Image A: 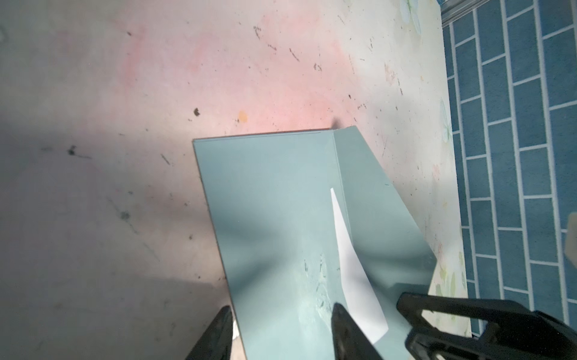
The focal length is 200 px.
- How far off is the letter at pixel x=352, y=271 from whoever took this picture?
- roughly 16.7 cm
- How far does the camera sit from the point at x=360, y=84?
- roughly 20.4 cm
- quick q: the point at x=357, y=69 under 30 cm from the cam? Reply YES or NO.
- YES
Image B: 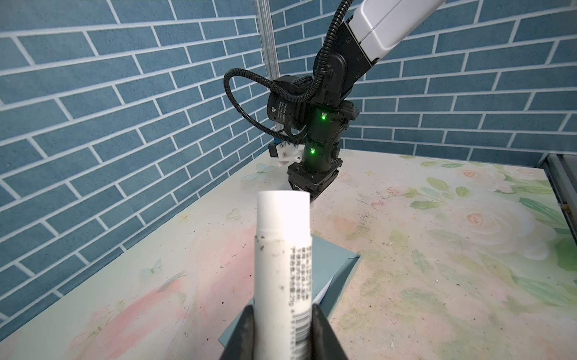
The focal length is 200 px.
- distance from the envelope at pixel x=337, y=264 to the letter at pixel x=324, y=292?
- roughly 5.3 cm
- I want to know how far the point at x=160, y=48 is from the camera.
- roughly 45.6 cm
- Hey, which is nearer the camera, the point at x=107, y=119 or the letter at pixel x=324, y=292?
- the letter at pixel x=324, y=292
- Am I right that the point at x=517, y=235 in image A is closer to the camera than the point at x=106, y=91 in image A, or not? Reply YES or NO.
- NO
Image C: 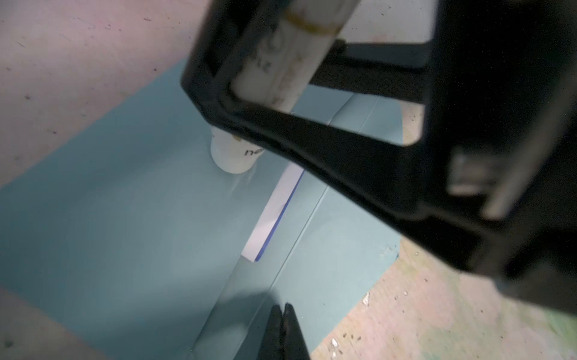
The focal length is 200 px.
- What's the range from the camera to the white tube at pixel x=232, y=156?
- roughly 9.1 cm
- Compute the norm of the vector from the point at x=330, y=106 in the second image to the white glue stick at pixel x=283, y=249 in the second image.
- roughly 26.4 cm
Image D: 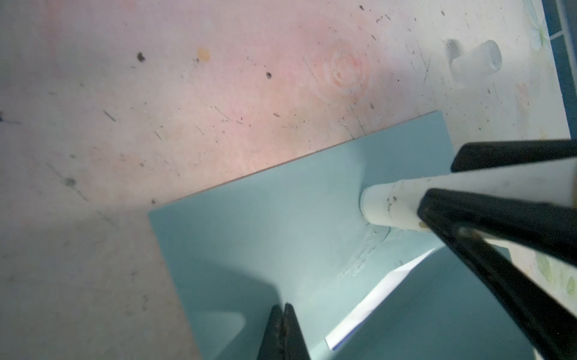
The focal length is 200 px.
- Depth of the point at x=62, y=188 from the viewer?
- roughly 7.2 cm
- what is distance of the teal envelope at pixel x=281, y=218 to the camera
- roughly 10.3 cm
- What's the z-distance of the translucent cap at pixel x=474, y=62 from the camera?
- roughly 17.2 cm
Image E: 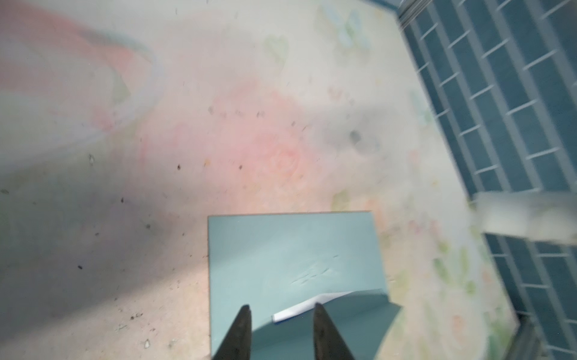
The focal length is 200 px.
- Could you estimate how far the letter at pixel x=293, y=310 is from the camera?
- roughly 20.1 cm
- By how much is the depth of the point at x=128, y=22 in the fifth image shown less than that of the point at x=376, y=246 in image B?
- 15.5 cm
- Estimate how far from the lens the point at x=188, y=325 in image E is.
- roughly 16.0 cm
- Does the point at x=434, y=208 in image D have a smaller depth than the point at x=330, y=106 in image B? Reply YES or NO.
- YES
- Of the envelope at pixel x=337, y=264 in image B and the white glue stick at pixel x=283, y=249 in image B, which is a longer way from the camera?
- the envelope
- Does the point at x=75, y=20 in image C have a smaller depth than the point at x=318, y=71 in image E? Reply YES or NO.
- YES
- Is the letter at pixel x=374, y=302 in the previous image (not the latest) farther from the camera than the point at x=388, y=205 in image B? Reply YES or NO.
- NO
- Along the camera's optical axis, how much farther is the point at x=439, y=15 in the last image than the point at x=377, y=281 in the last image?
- roughly 21.5 cm
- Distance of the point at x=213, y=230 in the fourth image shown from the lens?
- roughly 9.0 cm
